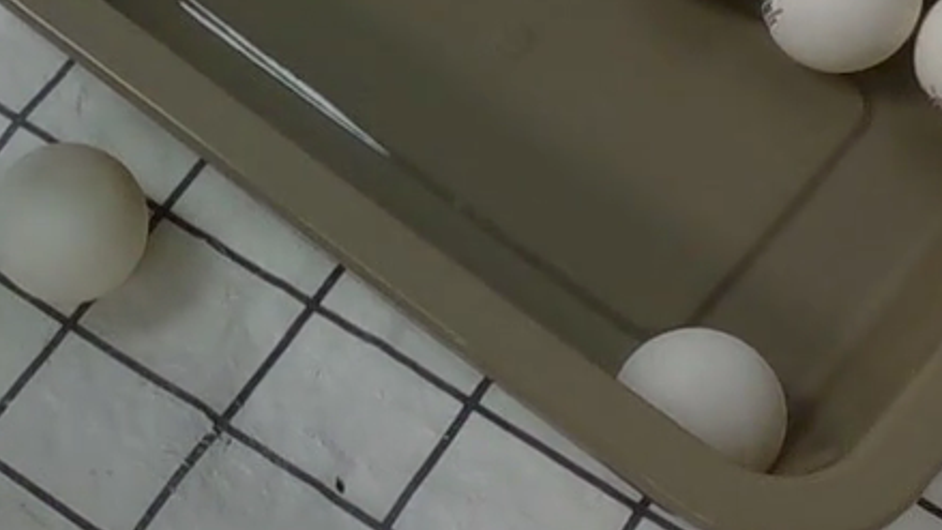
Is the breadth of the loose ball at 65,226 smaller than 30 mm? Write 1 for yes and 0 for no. 0
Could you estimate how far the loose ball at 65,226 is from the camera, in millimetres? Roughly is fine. 474
